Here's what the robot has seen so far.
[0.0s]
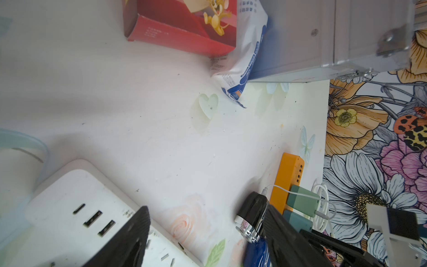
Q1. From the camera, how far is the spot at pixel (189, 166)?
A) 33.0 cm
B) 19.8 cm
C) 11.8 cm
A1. B

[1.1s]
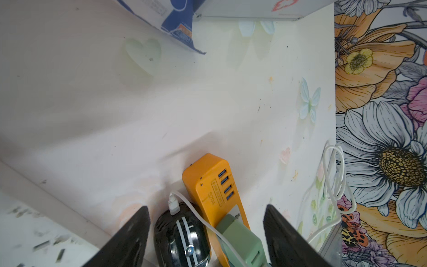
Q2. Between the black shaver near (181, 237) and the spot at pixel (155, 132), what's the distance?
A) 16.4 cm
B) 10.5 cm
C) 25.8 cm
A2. B

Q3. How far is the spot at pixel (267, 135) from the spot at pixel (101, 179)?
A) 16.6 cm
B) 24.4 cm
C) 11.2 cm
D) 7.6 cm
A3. B

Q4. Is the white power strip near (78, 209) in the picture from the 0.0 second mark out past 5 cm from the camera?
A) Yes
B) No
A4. A

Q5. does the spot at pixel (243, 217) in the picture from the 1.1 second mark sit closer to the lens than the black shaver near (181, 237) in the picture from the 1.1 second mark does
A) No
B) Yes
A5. A

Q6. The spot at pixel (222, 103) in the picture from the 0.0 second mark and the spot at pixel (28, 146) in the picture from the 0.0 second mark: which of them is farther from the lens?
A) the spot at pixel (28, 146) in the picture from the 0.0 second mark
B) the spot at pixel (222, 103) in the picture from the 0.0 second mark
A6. B

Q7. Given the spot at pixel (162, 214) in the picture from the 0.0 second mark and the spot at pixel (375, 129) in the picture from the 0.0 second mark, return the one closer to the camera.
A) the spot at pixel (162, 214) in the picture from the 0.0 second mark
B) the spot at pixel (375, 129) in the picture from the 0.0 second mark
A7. A

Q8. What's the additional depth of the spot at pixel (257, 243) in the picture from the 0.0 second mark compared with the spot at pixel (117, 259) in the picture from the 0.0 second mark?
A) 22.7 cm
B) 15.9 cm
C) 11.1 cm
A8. A

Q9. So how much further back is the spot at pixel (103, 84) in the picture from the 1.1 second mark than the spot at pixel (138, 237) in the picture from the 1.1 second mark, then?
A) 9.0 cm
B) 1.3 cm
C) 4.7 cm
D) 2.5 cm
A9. C

